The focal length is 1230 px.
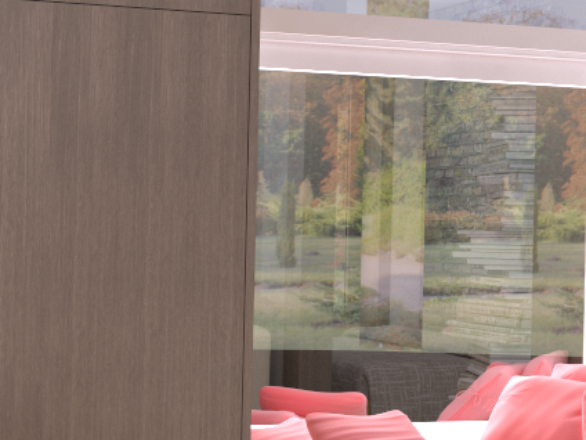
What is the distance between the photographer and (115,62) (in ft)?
9.97

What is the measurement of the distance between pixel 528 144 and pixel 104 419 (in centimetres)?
178

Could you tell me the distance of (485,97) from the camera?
4.02 m

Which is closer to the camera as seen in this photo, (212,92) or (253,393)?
(212,92)

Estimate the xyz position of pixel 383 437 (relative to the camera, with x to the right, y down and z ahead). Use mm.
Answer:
(260, 625, 3509)

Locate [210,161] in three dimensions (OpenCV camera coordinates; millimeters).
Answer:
(-206, -147, 3090)

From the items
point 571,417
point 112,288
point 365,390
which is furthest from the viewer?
point 365,390

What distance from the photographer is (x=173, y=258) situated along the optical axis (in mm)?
3066

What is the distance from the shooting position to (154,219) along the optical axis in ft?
10.0

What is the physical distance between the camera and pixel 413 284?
3.96m

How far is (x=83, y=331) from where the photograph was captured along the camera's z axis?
301cm

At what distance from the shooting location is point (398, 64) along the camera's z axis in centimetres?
394

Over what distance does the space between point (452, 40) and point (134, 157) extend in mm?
1319

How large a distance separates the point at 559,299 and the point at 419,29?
1016 mm

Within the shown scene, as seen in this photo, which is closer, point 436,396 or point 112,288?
point 112,288

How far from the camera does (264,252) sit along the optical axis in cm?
385

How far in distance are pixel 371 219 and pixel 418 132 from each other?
1.06 ft

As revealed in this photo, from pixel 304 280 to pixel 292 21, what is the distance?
809mm

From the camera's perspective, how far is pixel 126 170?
9.98 ft

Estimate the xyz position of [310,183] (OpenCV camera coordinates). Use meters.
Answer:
(0.06, -0.12, 3.89)

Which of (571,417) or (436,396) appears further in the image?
(436,396)

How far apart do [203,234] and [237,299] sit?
0.18 metres

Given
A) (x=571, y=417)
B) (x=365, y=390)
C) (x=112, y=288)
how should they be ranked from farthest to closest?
(x=365, y=390) → (x=571, y=417) → (x=112, y=288)
